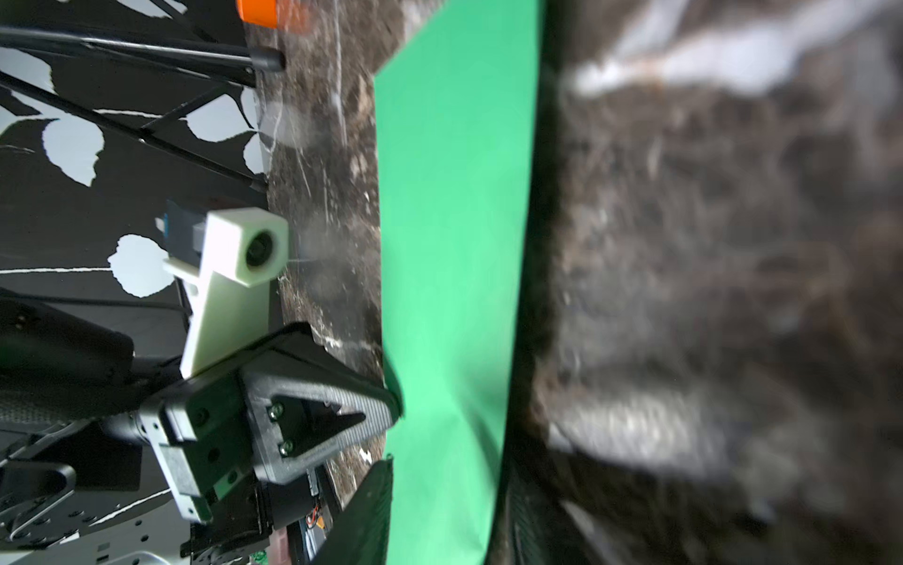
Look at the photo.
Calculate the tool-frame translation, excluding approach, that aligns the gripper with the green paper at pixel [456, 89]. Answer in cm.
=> right 0.2 / up 9.5
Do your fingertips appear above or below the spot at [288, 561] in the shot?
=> above
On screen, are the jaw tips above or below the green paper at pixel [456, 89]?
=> below
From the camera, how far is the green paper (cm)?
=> 9.0
